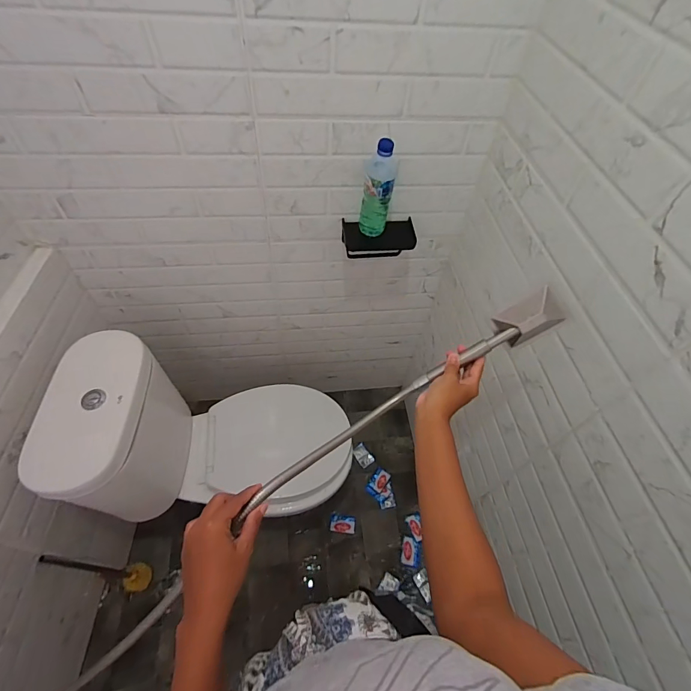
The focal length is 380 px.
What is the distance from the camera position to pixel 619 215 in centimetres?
51.6

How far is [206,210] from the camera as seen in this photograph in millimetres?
884

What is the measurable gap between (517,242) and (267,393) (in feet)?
2.465

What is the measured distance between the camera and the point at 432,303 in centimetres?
124.1

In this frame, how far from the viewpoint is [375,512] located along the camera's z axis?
137.3cm

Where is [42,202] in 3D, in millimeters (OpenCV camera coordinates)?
(-651, -307, 812)

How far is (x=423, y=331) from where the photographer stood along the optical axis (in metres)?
1.344

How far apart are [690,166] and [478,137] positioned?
0.467 m

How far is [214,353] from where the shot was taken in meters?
1.314

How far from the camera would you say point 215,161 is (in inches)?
31.15

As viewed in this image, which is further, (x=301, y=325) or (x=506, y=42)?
(x=301, y=325)

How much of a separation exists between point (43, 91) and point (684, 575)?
1193 millimetres

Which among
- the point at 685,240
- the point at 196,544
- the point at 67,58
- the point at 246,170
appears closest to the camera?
the point at 196,544

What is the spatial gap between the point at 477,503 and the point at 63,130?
48.16 inches

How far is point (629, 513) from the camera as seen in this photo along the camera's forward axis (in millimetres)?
531

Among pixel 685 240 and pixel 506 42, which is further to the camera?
pixel 506 42

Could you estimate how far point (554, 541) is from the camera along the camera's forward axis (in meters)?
0.696

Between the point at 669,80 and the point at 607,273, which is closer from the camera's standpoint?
the point at 669,80

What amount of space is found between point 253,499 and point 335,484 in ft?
2.233

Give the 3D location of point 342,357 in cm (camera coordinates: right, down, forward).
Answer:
(-1.2, 4.4, 141.0)

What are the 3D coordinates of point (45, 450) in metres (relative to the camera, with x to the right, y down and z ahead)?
(-0.579, 0.203, 0.729)

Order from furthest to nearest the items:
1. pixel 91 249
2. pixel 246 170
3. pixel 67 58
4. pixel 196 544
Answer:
pixel 91 249, pixel 246 170, pixel 67 58, pixel 196 544

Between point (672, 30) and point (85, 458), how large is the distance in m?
1.084
